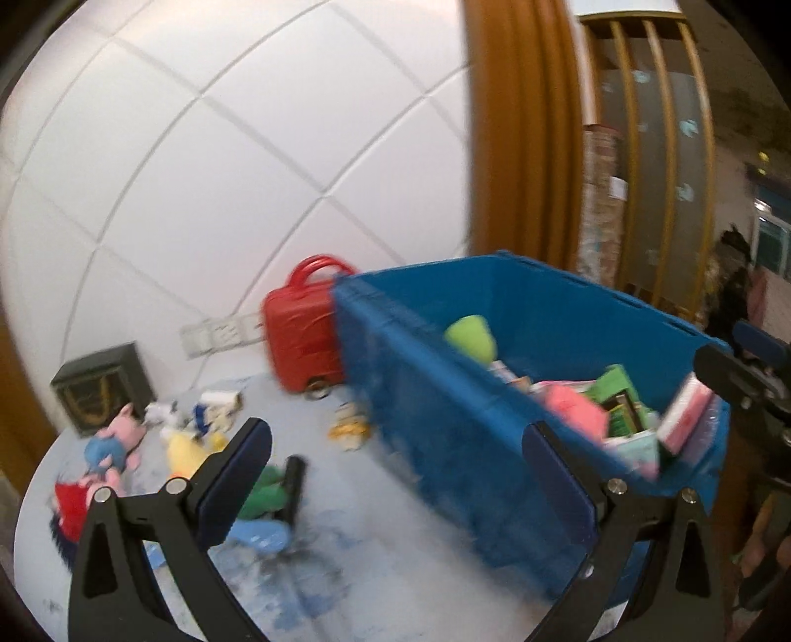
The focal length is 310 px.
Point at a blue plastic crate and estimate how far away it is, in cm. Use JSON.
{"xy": [445, 420], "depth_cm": 27.2}
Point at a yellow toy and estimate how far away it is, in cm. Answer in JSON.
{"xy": [186, 452], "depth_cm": 32.3}
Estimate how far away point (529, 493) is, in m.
0.189
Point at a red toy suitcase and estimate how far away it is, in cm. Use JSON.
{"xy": [302, 331], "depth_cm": 60.0}
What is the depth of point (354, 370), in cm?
49.2
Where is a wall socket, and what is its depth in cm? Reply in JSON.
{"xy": [218, 334], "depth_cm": 65.8}
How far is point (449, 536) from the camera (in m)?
0.371
